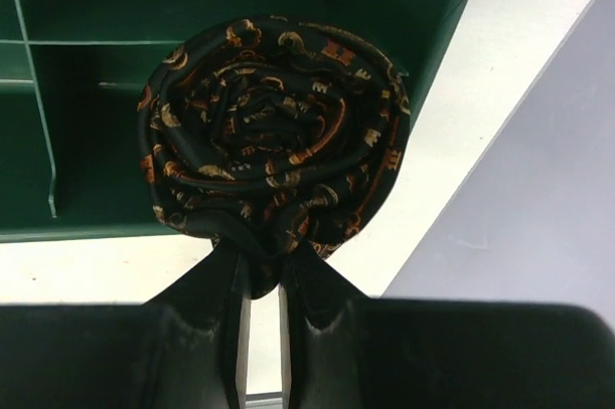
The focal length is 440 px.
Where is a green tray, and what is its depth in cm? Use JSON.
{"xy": [43, 66], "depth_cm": 14.3}
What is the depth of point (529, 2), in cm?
22.2
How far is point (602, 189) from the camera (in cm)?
26.4
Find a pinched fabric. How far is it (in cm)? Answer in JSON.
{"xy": [275, 107], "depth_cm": 13.0}
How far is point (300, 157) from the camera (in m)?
0.122
